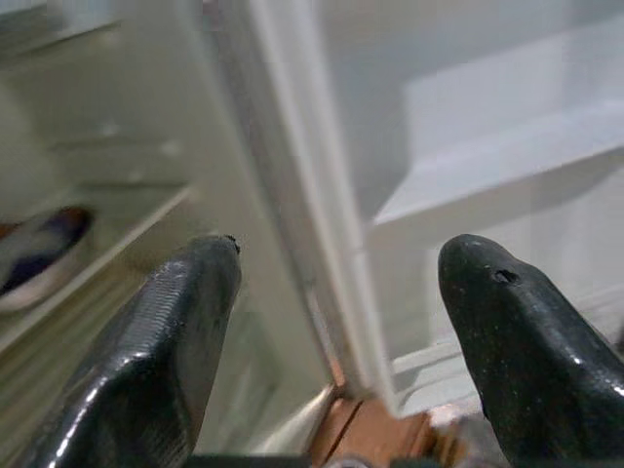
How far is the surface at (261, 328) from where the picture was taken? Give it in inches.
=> 24.2in
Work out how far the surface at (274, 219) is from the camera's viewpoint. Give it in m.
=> 0.459m
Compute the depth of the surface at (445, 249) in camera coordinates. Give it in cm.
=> 10.5cm
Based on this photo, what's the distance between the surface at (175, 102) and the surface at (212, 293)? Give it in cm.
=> 36.6cm
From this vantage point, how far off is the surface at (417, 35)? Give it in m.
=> 0.348m
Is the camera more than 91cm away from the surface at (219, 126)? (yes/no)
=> No
